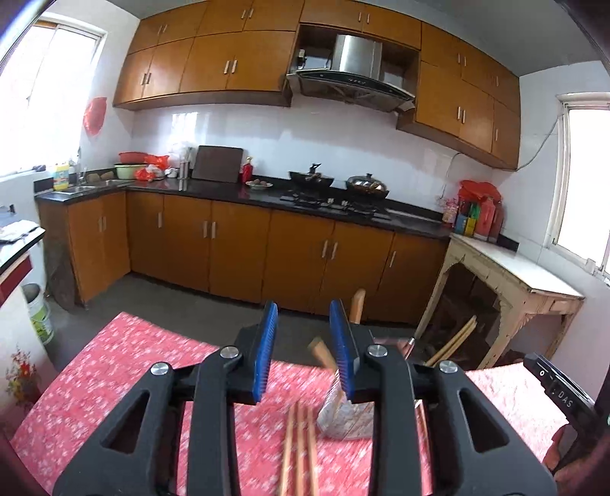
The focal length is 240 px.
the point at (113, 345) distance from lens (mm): 329
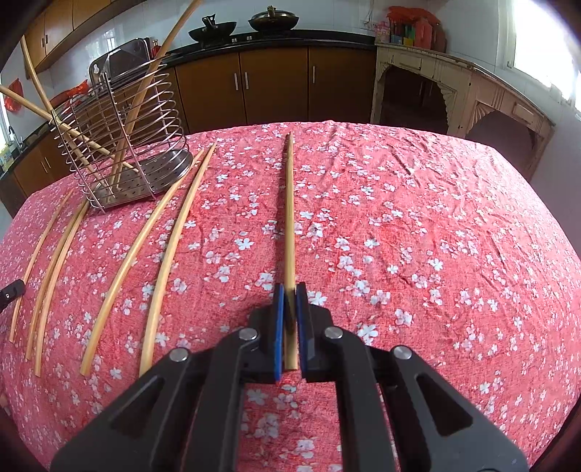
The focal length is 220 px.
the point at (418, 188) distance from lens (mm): 199
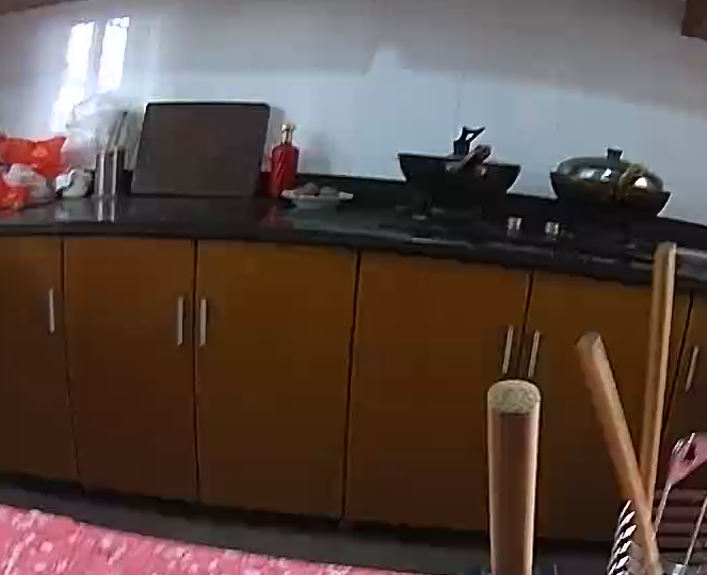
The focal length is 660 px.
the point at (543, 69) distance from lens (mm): 1837
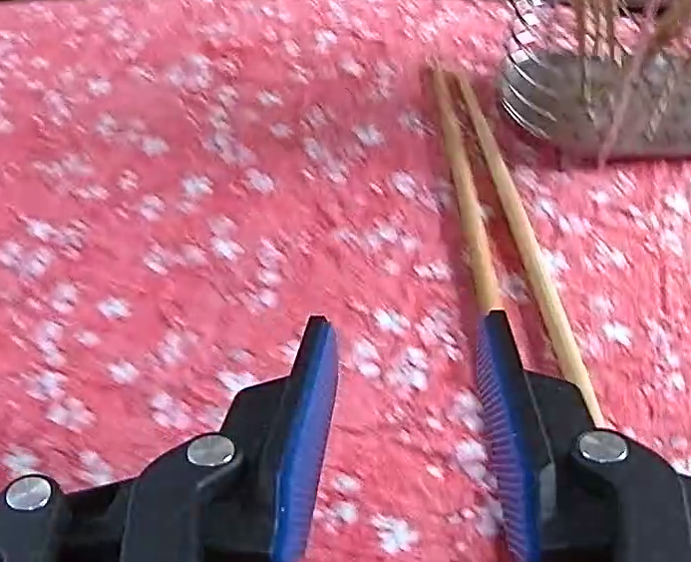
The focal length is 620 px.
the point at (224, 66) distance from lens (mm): 297
